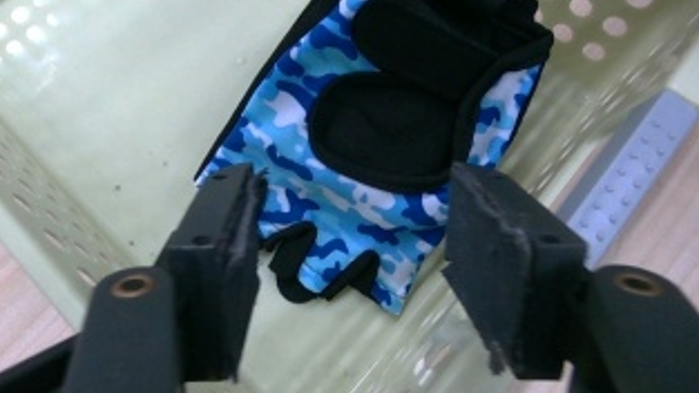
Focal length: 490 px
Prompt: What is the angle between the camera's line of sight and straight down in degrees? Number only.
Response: 19

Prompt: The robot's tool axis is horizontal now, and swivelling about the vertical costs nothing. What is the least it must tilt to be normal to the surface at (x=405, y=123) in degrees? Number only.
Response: 55

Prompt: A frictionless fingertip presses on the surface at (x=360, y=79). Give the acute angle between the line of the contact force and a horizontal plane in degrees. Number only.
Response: 25

